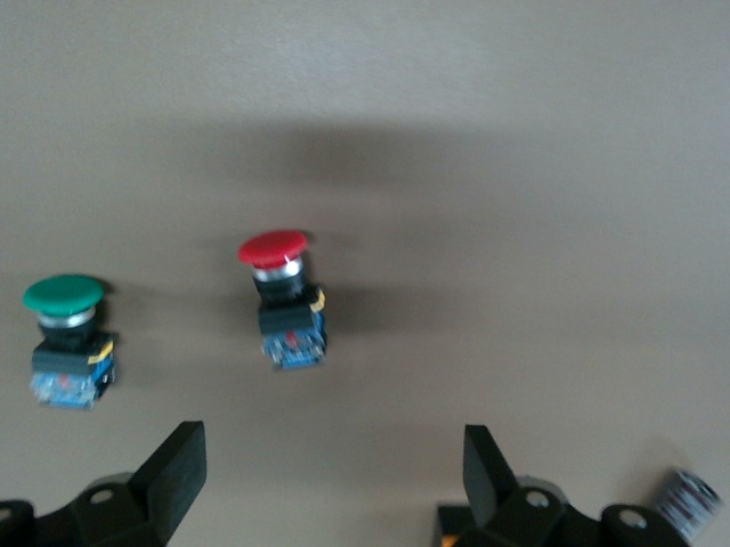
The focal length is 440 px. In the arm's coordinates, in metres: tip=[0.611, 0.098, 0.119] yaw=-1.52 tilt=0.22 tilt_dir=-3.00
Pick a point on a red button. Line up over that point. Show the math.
Red button: at (285, 298)
Spot straight below the gripper: (344, 305)
Gap right in the image ≈ -0.032 m
Gap up in the image ≈ 0.017 m
Image right, in the arm's axes = (cos(yaw), sin(yaw)) = (cos(-1.52), sin(-1.52)) = (0.051, -0.999)
Image up, in the arm's axes = (-sin(yaw), cos(yaw)) = (0.999, 0.051)
Move = gap right × image right + gap up × image up = -0.032 × (0.051, -0.999) + 0.017 × (0.999, 0.051) = (0.015, 0.033) m
Target = tip + move = (0.611, 0.098) + (0.015, 0.033) = (0.626, 0.131) m
Distance to move = √(0.015² + 0.033²) = 0.036 m
Already lined up (within 0.02 m)? 0.036 ≥ 0.02, so no
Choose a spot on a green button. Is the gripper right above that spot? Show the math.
Green button: at (66, 339)
Spot straight below the gripper: (344, 305)
Gap right in the image ≈ -0.158 m
Gap up in the image ≈ -0.004 m
Image right, in the arm's axes = (cos(yaw), sin(yaw)) = (cos(-1.52), sin(-1.52)) = (0.051, -0.999)
Image up, in the arm's axes = (-sin(yaw), cos(yaw)) = (0.999, 0.051)
Move = gap right × image right + gap up × image up = -0.158 × (0.051, -0.999) + (-0.004) × (0.999, 0.051) = (-0.012, 0.158) m
Target = tip + move = (0.611, 0.098) + (-0.012, 0.158) = (0.599, 0.256) m
Distance to move = √((-0.012)² + 0.158²) = 0.158 m
Lined up (within 0.02 m)? 0.158 ≥ 0.02, so no
